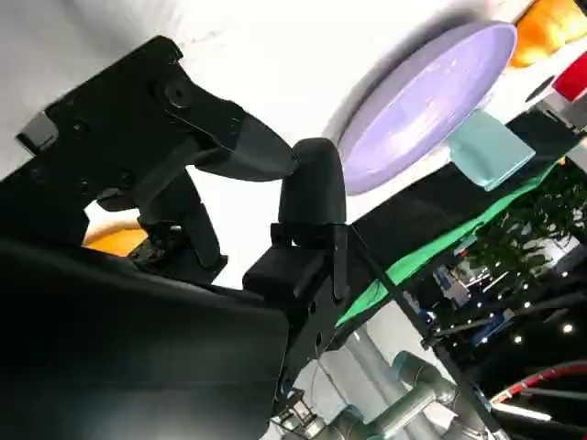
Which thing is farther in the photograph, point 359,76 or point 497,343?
point 497,343

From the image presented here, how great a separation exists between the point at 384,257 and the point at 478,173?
18.93 inches

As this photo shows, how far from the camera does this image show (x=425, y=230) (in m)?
0.946

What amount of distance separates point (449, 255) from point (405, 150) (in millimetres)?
1151

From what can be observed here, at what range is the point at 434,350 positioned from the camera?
82.4 centimetres

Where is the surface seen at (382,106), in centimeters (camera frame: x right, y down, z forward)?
(6.3, -8.3, 25.4)

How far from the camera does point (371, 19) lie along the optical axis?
20.4cm

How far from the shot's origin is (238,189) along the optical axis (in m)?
0.274

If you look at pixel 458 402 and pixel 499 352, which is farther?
pixel 499 352

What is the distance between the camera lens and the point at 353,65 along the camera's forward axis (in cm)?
23.0

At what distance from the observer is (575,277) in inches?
162.59

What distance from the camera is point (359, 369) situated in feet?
5.667

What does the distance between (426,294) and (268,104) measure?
3.504 meters

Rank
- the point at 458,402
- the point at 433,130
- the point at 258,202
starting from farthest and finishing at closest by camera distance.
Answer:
the point at 458,402 → the point at 433,130 → the point at 258,202

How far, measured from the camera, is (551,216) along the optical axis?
362.0 centimetres

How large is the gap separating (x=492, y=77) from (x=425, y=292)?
10.942ft

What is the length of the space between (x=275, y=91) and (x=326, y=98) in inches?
1.97

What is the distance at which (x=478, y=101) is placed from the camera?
1.206ft

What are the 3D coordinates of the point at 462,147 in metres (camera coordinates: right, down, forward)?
(0.227, -0.103, 0.481)

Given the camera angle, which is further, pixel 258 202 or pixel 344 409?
pixel 344 409

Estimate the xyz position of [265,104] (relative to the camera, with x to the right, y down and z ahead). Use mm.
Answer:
(-17, -70, 210)

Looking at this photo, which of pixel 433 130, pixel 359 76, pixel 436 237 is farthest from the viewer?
pixel 436 237

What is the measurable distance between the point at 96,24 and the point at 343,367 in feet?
5.991
